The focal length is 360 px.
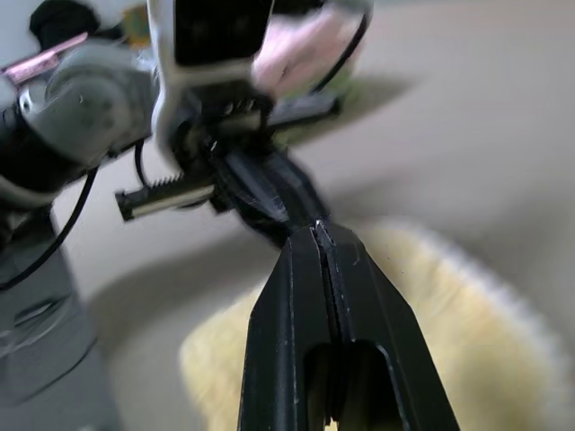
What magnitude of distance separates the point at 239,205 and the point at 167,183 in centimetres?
4.4

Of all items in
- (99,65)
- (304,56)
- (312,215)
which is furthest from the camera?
(304,56)

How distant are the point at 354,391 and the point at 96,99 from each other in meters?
0.21

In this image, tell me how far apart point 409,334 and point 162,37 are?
141 millimetres

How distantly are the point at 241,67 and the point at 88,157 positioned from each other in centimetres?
13.1

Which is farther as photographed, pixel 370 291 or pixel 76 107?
pixel 76 107

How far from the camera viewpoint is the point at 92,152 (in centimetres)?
22.5

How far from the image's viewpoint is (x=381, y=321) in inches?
2.41

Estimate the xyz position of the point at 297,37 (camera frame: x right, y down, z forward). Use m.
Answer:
(0.014, -0.178, 0.353)

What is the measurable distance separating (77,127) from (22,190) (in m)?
0.07

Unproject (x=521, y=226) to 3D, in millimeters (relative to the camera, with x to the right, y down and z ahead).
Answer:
(142, 7, 211)

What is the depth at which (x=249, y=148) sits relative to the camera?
0.16 metres

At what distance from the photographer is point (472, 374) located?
147 millimetres

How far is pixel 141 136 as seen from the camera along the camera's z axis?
23.3cm

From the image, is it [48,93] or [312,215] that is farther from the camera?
[48,93]

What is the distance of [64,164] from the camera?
226 mm

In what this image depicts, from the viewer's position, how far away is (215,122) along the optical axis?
0.15 meters

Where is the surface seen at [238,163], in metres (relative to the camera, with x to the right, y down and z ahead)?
(-0.019, -0.021, 0.148)

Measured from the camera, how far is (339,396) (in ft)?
0.21

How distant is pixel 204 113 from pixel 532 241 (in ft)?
0.63

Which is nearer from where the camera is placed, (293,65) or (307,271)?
(307,271)

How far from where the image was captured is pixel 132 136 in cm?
22.8

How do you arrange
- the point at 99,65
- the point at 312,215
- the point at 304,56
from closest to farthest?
1. the point at 312,215
2. the point at 99,65
3. the point at 304,56
